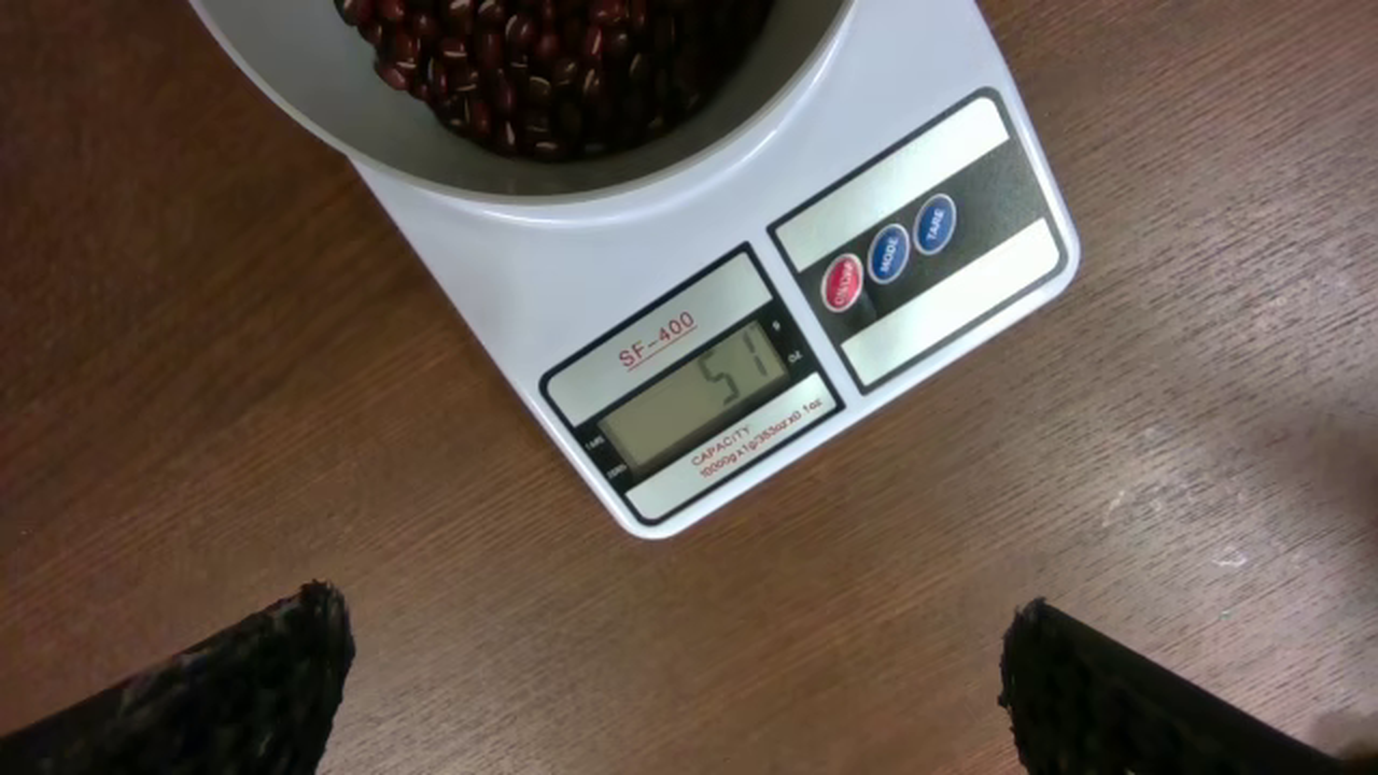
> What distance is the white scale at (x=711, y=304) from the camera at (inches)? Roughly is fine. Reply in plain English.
From the lens, the white scale at (x=711, y=304) is about 7 inches away.
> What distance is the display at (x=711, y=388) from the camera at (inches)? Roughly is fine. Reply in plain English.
From the lens, the display at (x=711, y=388) is about 8 inches away.
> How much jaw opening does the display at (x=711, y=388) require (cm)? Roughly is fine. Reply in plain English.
A grasp on the display at (x=711, y=388) requires a jaw opening of about 2 centimetres.
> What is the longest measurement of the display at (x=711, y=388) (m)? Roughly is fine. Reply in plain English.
The true length of the display at (x=711, y=388), not its pixel size, is 0.05 metres.
